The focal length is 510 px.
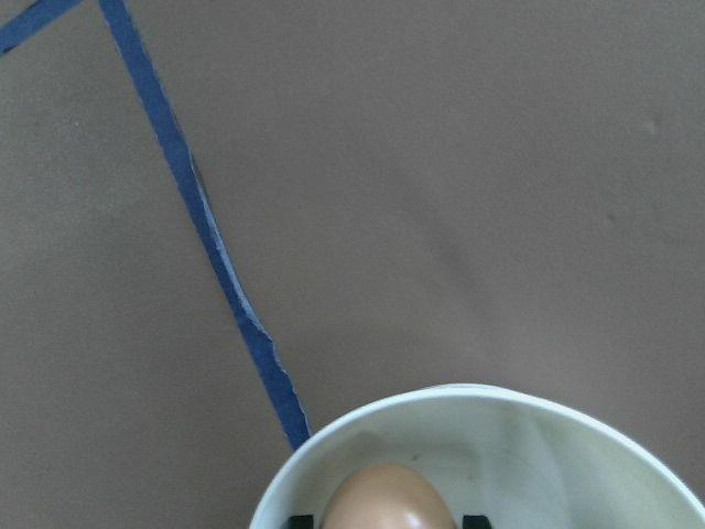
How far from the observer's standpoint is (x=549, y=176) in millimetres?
160

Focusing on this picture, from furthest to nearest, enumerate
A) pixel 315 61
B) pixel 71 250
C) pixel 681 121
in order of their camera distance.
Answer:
pixel 71 250, pixel 315 61, pixel 681 121

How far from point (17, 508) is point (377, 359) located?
168 millimetres

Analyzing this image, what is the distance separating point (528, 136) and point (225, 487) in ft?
0.535

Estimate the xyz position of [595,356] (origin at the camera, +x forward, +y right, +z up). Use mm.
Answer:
(160, 76, -28)

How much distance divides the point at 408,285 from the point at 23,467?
0.177m

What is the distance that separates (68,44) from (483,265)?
17.5 centimetres

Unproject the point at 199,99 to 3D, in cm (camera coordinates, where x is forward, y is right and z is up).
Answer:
(18.4, -5.5, 6.0)

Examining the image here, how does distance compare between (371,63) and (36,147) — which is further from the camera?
(36,147)

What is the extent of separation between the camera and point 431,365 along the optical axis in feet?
0.562

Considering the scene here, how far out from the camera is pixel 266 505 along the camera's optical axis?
0.164 meters

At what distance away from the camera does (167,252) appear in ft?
0.624

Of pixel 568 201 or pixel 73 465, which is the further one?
pixel 73 465

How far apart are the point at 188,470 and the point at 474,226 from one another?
13.8cm

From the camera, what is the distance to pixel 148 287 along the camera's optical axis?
19.3 cm

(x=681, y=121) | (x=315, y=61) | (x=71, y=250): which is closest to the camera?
(x=681, y=121)

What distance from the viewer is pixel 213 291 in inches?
7.36

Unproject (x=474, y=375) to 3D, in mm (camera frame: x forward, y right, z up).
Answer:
(169, 40, -35)

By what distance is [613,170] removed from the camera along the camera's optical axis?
15.6 cm

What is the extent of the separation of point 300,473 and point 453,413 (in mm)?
53

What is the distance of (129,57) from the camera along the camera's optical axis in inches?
7.45

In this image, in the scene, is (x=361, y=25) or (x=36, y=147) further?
(x=36, y=147)

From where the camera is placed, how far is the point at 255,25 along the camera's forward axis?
7.00 inches
